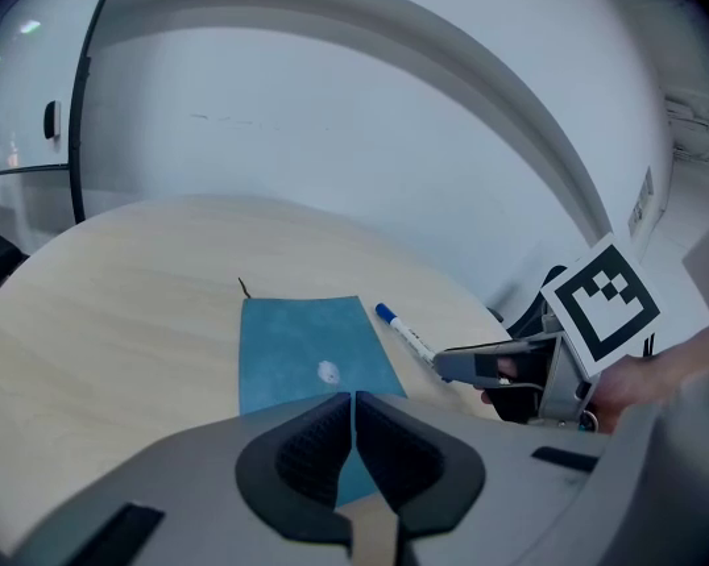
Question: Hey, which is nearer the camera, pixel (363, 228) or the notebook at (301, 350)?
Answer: Pretty sure it's the notebook at (301, 350).

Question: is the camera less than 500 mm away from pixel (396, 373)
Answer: yes

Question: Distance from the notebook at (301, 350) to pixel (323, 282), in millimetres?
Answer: Approximately 150 mm.

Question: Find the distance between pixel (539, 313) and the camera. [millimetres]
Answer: Its depth is about 848 mm.

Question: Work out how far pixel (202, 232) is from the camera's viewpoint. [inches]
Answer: I'd estimate 13.1 in.

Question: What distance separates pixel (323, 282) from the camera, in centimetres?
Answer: 32.8 cm or so.

